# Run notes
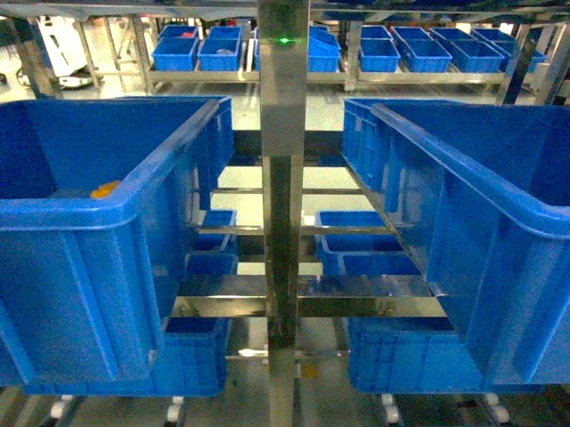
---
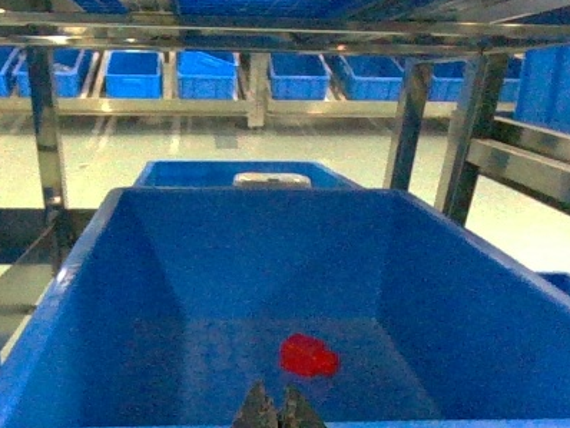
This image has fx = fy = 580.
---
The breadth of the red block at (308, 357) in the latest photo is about 2.5in.
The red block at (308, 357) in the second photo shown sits 23.9in from the camera.
